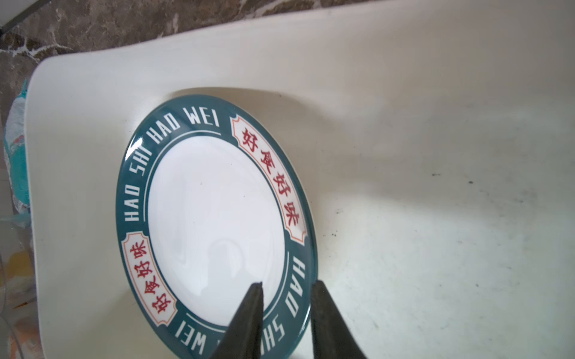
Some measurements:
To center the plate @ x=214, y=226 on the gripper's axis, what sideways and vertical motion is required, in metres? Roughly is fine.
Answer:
Go 0.06m left and 0.02m down.
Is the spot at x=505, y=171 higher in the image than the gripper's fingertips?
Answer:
Yes.
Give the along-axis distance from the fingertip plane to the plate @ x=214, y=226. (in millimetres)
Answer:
Approximately 71mm.
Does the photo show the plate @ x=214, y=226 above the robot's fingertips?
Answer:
Yes.
